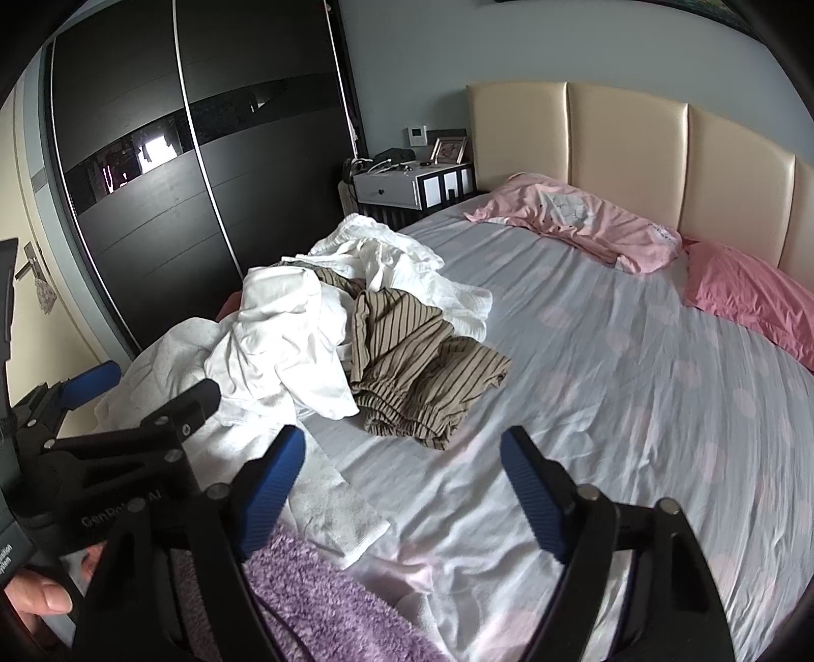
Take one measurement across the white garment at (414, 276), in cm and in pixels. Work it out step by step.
Physical size ≈ 37.0 cm
Edge pixels: (325, 238), (490, 309)
Size in the image = sqrt((490 - 325)^2 + (309 - 238)^2) = 180 px
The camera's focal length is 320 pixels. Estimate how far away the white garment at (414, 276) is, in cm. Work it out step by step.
Depth = focal length * physical size / size in the image = 320 * 37.0 / 180 = 65.8 cm
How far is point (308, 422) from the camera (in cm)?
46.7
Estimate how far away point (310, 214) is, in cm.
158.0
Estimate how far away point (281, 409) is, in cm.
30.8
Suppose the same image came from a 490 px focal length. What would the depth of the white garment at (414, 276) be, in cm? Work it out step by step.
Depth = focal length * physical size / size in the image = 490 * 37.0 / 180 = 100.7 cm
